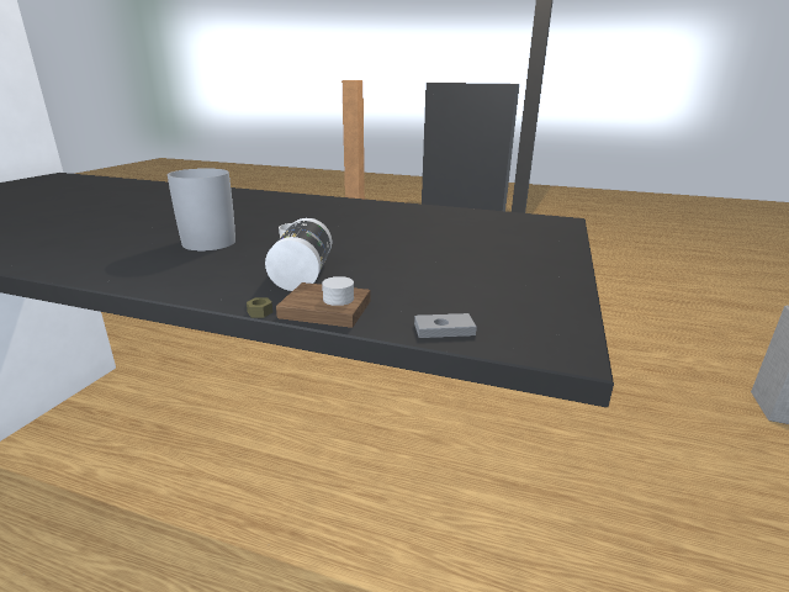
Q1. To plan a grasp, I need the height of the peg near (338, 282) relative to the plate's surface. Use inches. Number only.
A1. 0.8

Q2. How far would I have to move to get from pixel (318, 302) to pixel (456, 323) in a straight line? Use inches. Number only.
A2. 6.3

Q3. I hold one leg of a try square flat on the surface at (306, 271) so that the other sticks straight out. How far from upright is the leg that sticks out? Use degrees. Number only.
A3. 90

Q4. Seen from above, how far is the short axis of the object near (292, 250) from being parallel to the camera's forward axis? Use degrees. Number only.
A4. 88

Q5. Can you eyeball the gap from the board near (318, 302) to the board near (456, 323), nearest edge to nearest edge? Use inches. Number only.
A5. 2.5

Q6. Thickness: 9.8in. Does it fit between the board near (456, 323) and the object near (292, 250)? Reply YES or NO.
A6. NO

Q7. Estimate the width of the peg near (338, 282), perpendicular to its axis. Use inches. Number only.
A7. 1.4

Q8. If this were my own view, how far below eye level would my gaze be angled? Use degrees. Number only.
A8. 24

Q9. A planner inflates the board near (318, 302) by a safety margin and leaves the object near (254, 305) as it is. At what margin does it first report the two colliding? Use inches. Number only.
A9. 0.4

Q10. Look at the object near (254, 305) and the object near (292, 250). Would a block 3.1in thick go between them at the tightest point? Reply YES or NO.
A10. NO

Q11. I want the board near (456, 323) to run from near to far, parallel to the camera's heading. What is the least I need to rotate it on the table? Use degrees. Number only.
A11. 83

